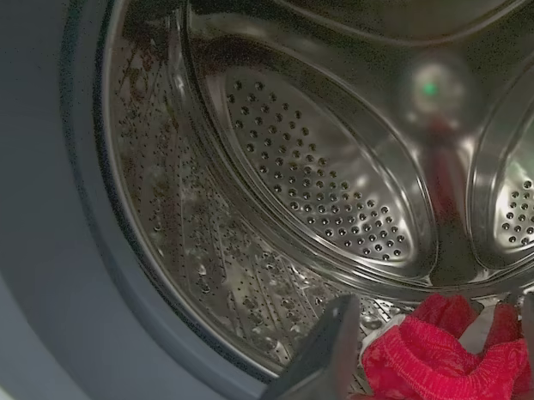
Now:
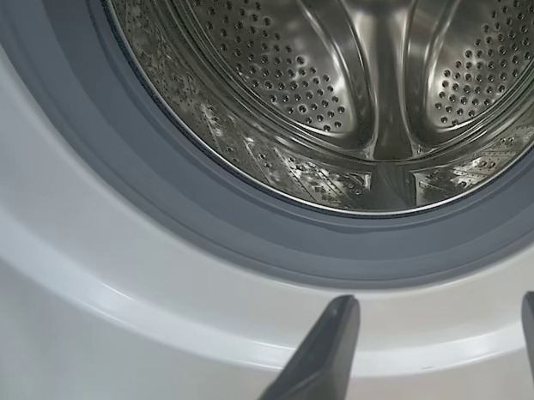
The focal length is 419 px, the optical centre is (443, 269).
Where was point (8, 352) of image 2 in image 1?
out of view
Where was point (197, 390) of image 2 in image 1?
out of view
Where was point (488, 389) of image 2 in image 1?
out of view
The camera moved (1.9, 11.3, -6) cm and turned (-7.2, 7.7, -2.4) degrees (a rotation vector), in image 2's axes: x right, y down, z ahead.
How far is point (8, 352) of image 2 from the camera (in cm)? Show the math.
Same point in image 1: out of view, so can't triangulate
Depth ≈ 30.1 cm
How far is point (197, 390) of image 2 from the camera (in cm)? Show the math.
Same point in image 1: out of view, so can't triangulate
Depth ≈ 34.7 cm
